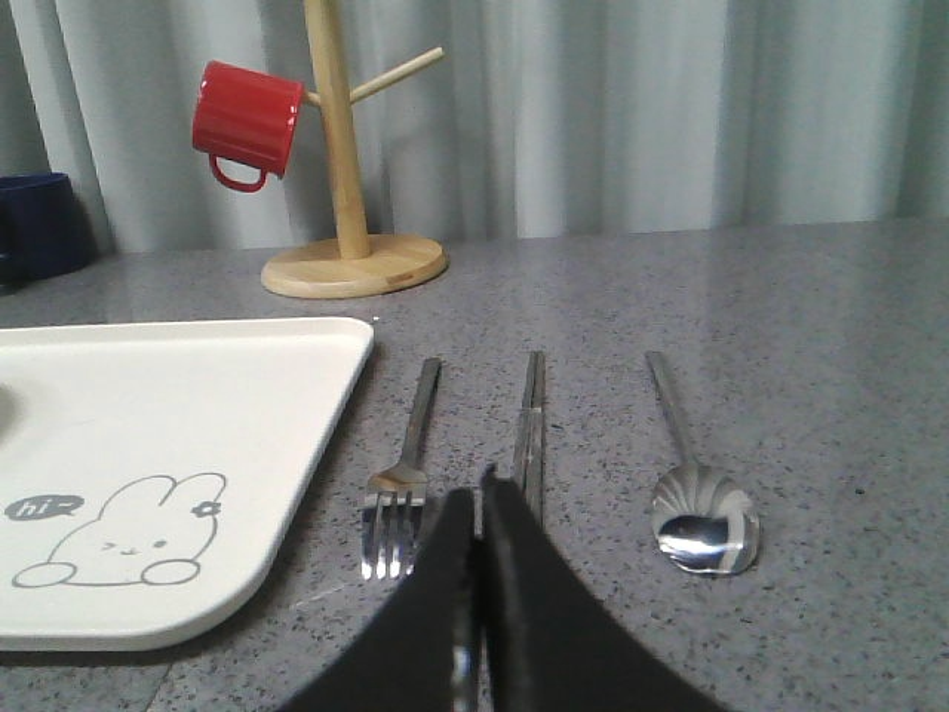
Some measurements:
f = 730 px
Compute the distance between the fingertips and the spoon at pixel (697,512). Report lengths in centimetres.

about 17.2 cm

